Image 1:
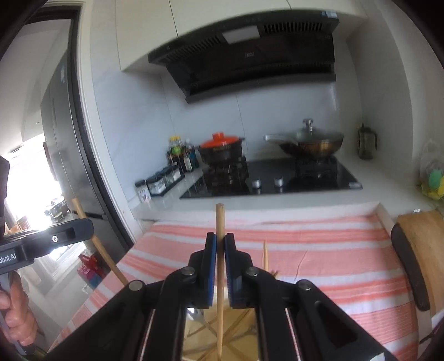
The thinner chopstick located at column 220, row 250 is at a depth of 4.7 in.
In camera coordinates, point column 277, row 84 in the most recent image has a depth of 31.5 in.
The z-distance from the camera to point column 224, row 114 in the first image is 38.8 in.
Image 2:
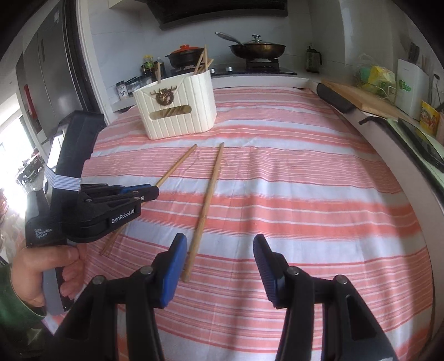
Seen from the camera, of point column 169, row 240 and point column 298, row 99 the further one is point column 298, row 99.
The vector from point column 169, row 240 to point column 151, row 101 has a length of 11.1 in.
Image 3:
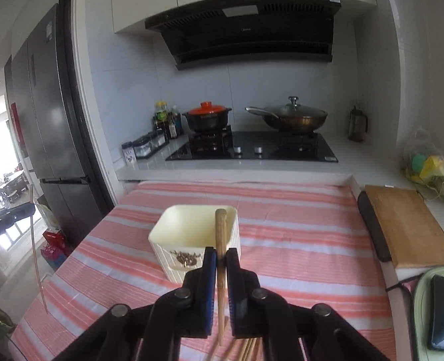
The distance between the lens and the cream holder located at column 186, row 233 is 18.4 in.
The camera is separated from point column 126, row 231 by 22.8 in.
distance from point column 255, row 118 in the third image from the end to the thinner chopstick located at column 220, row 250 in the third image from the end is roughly 38.4 in
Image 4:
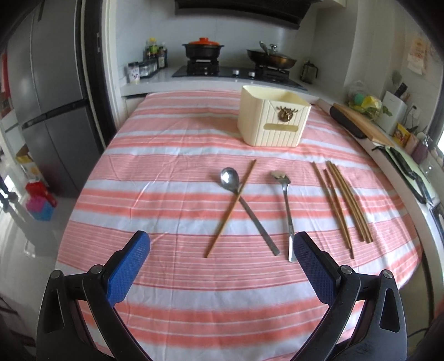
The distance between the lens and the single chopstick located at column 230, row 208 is 11.1 in.
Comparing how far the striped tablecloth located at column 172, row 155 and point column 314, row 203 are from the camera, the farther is the striped tablecloth located at column 172, row 155.
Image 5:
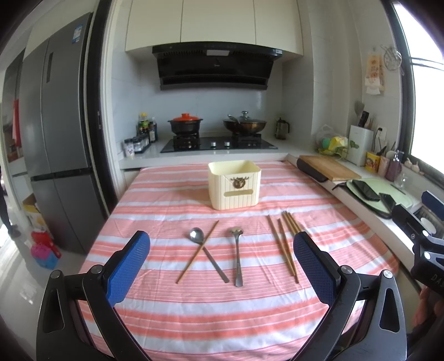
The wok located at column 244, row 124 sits 42.0 in from the camera.
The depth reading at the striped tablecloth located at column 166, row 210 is 21.6 in.
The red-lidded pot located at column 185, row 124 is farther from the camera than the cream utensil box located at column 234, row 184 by 21.5 in.
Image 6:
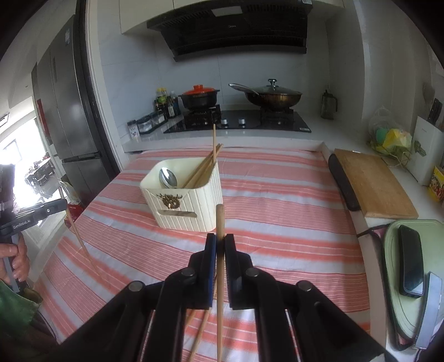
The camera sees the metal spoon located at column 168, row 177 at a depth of 17.1 in.
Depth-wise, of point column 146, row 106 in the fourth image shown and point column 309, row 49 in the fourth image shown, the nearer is point column 146, row 106 in the fourth image shown.
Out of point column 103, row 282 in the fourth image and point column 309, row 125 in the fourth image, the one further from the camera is point column 309, row 125 in the fourth image.
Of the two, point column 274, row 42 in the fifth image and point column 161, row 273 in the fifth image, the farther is point column 274, row 42 in the fifth image.
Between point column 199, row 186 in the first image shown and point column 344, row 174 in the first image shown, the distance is 26.3 in.
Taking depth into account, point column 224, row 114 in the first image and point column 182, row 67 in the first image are 15.6 in apart.
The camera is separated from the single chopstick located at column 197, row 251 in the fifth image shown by 15.4 in.
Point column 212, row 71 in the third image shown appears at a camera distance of 44.7 in.
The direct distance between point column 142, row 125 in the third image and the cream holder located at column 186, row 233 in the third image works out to 34.8 in.
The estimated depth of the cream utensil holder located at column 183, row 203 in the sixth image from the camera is 13.2 in.
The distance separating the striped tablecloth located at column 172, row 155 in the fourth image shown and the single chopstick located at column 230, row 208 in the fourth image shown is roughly 7.1 in.
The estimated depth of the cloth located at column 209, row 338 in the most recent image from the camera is 8.0 in.
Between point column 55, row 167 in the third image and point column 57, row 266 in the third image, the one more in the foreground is point column 55, row 167 in the third image.
